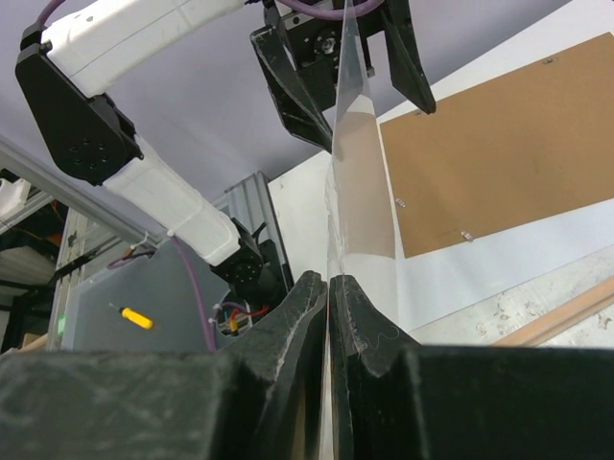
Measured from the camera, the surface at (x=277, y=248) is 74.8 cm away.
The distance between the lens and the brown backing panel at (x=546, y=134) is 60.3 cm.
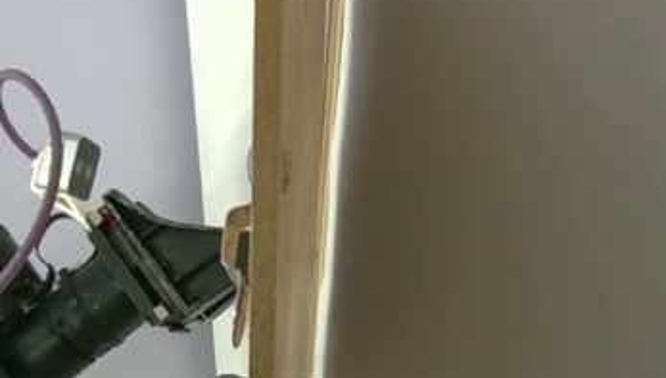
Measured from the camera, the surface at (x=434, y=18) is 38.4 cm away.
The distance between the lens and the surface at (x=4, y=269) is 53.2 cm.
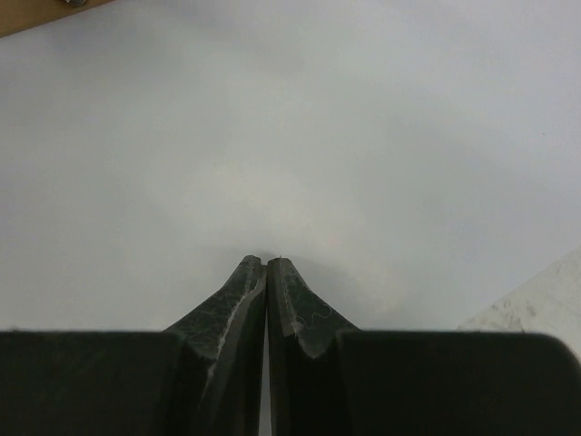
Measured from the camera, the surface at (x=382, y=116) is 16.1 cm away.
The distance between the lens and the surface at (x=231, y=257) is 15.4 cm.
